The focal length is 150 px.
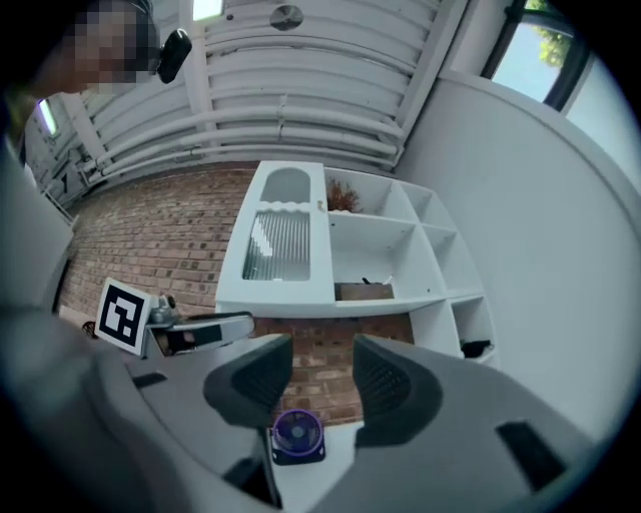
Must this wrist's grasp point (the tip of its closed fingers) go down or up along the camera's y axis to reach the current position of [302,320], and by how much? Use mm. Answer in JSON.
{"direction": "down", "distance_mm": 213}

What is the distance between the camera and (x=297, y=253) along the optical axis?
1.392 feet

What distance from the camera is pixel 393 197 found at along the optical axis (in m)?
0.737

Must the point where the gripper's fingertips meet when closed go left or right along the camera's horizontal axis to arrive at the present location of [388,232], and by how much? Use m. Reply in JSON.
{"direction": "right", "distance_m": 0.300}

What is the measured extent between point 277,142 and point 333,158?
0.526 m

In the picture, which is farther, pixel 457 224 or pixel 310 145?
pixel 310 145

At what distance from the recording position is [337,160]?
4.292 ft

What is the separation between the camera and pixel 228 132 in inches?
34.39

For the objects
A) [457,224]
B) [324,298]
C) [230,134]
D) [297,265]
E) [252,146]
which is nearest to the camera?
[324,298]

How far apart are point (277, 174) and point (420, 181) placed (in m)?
1.143

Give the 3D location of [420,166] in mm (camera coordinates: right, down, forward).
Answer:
(836, -776, 1027)

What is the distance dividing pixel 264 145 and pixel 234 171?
33.1cm

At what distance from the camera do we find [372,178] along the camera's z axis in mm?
720

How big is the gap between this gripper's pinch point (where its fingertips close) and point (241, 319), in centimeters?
11.5

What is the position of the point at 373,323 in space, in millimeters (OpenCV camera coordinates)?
(246, 304, 663)

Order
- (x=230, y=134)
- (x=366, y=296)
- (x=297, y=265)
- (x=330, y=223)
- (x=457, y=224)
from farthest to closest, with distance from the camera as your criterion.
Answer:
1. (x=230, y=134)
2. (x=457, y=224)
3. (x=330, y=223)
4. (x=366, y=296)
5. (x=297, y=265)

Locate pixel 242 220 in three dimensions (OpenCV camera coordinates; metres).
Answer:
(-0.249, -0.121, 0.444)

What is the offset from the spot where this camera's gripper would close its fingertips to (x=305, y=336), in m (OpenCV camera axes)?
(-0.057, 0.275, 0.491)

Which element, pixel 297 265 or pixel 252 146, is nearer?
pixel 297 265

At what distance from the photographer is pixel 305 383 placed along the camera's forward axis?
50.5 cm

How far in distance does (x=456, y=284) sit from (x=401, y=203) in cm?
48.5

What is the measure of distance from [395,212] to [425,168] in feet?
2.346

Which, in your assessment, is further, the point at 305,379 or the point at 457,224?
the point at 457,224

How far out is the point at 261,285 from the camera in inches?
14.20

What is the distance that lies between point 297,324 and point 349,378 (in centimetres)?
32.1

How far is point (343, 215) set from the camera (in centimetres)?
53.1

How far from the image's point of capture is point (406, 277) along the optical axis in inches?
24.71
